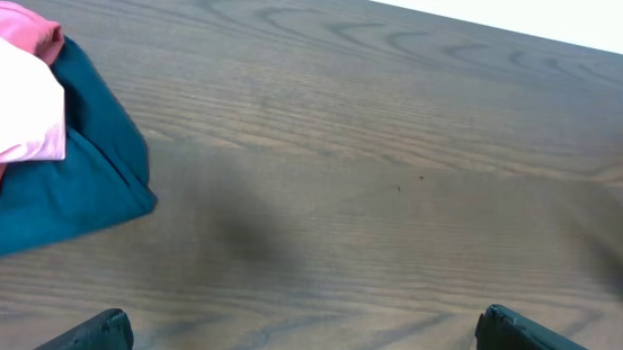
TCP lateral offset to the pink cloth at pixel (34, 33) = Left: 22.7 cm
forward gripper travel left to the pink cloth at pixel (34, 33) = 26.1 cm
the pink cloth at pixel (34, 33) up/down from approach axis (gripper frame) = Up: 6.3 cm
